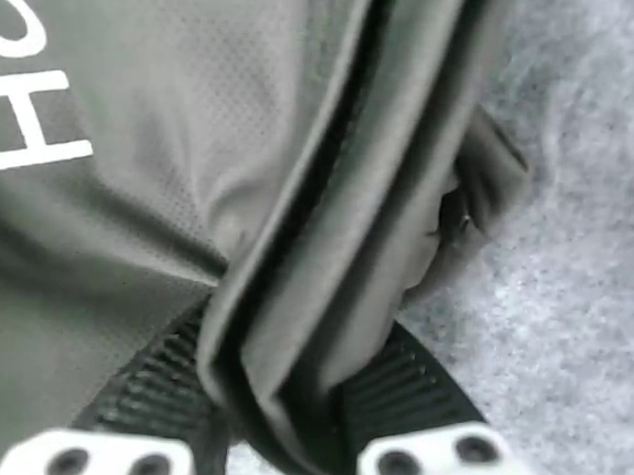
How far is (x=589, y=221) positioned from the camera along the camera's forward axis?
102 millimetres

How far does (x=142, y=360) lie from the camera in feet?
0.319

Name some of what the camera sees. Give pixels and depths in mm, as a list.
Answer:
- black shirt (194,128): 100 mm

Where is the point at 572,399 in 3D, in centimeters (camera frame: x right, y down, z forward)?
(6.3, 3.9, 12.4)

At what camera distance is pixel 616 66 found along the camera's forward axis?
0.088 m

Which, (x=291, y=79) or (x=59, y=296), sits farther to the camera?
(x=59, y=296)

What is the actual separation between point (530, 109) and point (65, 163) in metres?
0.093

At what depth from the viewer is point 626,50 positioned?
0.286ft

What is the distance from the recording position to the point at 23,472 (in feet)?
0.239

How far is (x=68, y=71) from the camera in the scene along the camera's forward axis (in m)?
0.097

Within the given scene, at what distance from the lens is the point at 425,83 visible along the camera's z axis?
8.5 cm

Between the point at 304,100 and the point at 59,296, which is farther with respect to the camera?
the point at 59,296

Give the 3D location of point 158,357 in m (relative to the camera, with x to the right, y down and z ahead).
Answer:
(-0.031, 0.023, 0.099)

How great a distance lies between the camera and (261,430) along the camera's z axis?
0.101 metres

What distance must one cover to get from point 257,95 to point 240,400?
58mm

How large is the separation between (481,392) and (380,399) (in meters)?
0.047

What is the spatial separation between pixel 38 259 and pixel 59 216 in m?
0.013

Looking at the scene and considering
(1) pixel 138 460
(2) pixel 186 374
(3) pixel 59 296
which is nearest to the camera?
(1) pixel 138 460
